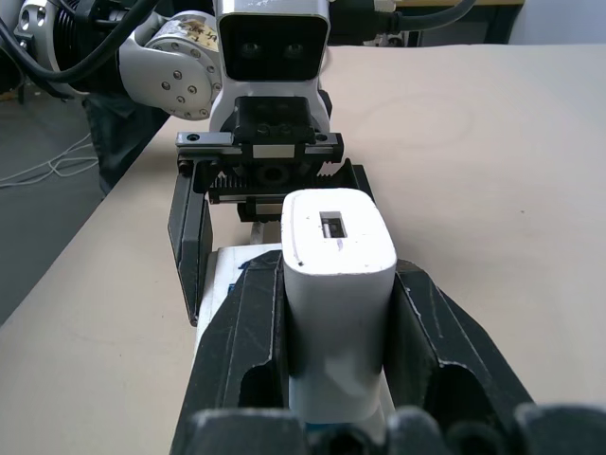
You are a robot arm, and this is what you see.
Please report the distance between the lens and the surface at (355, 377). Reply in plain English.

Close to 81 mm.

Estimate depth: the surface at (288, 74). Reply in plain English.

Estimated at 160 mm.

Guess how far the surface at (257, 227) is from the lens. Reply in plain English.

Somewhere near 198 mm.

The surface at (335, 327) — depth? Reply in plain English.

I'd estimate 74 mm.

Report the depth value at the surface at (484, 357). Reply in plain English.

Roughly 61 mm from the viewpoint.

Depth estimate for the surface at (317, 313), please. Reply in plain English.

Roughly 73 mm.

